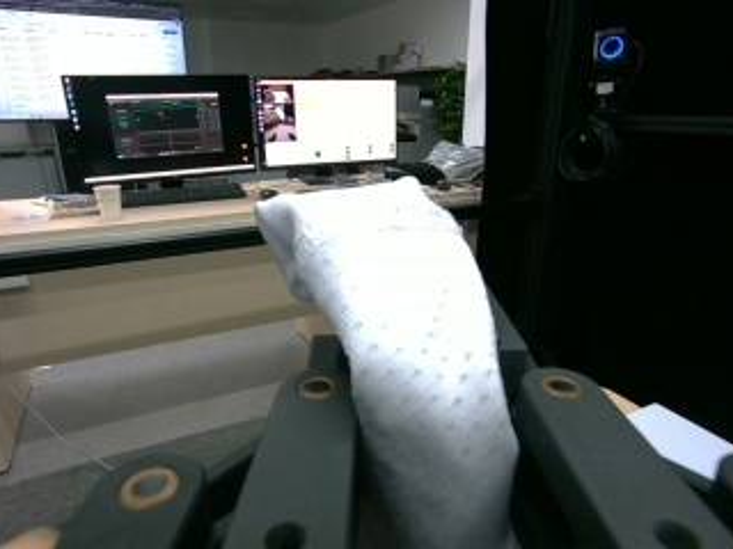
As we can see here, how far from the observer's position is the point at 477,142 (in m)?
2.668

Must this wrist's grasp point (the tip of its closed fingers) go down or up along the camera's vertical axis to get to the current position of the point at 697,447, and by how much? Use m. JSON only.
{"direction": "down", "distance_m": 0.219}

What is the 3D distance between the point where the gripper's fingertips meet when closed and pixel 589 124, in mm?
1394

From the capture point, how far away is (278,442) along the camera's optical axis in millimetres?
64

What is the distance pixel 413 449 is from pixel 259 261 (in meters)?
1.720

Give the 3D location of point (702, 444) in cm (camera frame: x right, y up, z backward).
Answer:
(44.1, -22.5, -64.6)

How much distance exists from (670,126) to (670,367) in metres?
0.617

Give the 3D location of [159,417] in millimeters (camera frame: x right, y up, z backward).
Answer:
(-777, -537, -1858)

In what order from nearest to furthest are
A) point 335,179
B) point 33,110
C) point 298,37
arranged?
point 335,179 < point 33,110 < point 298,37

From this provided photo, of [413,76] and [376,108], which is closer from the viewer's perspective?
[376,108]

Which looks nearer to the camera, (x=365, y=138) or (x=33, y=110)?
(x=365, y=138)

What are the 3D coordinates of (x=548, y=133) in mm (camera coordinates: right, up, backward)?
(522, 404, -1420)

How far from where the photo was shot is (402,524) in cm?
7.0

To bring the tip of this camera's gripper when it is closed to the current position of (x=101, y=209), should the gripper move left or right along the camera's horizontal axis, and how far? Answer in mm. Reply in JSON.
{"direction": "left", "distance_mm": 824}

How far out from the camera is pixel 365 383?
0.230 ft

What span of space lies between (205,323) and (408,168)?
3.416 ft

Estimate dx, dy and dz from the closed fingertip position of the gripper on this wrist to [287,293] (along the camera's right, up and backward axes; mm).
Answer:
(-300, -64, -1715)

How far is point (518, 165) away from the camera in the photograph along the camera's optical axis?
4.873 feet

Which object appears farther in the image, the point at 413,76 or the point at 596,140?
the point at 413,76

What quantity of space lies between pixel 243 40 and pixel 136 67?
99.61 inches

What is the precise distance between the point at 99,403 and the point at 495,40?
1908mm

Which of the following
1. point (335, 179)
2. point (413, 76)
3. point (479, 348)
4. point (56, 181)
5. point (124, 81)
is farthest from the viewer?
point (413, 76)

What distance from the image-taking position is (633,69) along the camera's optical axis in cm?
121.6

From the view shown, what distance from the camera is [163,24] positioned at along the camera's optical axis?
4316 millimetres

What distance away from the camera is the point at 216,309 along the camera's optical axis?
5.684 ft

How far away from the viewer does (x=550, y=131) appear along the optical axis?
141.3 cm

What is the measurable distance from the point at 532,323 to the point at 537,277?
6.20 inches
